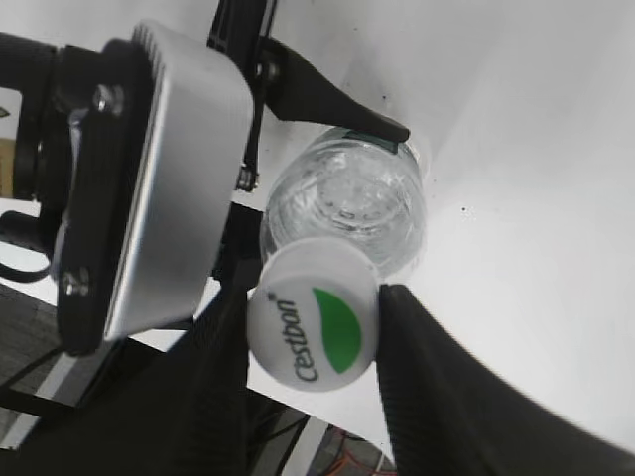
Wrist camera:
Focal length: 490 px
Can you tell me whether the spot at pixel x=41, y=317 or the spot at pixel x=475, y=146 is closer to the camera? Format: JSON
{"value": "spot at pixel x=475, y=146"}
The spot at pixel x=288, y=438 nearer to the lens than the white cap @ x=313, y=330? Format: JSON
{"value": false}
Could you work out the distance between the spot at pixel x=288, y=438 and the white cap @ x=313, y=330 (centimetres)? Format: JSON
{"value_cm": 64.2}
